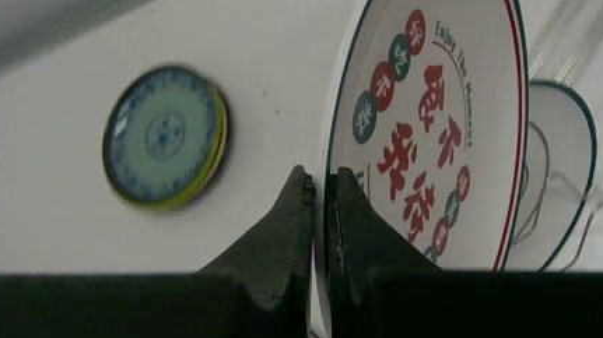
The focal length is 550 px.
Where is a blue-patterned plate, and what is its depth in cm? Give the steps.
Pixel: (165, 129)
Edges: (143, 206), (183, 68)
Apparent size = √((183 − 143)² + (206 − 68)²) = 144 px
Actual size ≈ 14.4 cm
Distance = focal length × actual size ÷ apparent size = 550 × 14.4 ÷ 144 = 55.0 cm
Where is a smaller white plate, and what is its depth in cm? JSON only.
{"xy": [560, 157], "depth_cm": 43.0}
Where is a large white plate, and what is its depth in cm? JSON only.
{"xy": [426, 115], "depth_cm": 19.6}
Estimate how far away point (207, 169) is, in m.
0.527
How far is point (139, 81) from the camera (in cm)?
59.3
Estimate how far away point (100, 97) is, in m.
0.661
